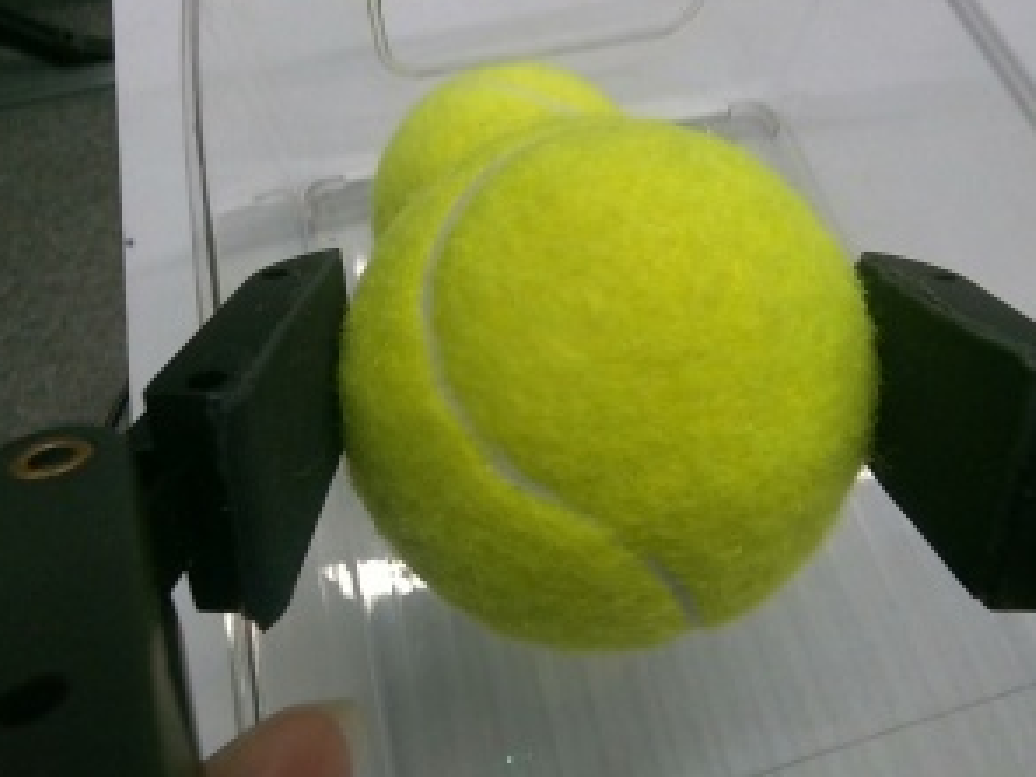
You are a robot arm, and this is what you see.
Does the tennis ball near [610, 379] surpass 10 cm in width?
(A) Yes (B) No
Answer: B
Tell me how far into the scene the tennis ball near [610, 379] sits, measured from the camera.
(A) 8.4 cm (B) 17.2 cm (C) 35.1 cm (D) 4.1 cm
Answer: A
